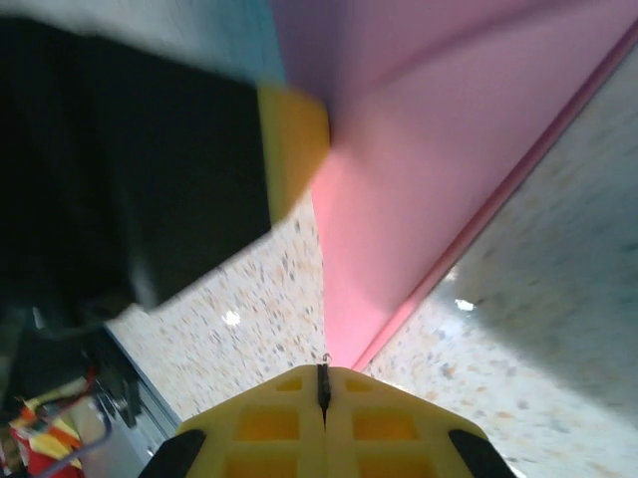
### The paper seen at (399, 199) further away than the spot at pixel (613, 378)? Yes or no?
yes

### Estimate the camera's range to the spot at pixel (609, 110). Give it in cm.
approx. 7.3 centimetres

### What is the depth value of the spot at pixel (575, 406), in cm?
approx. 9.1 centimetres

### In three-dimensional space, how far apart are the spot at pixel (613, 378) and the paper seen at (399, 199), in cm?
approx. 6.4 centimetres

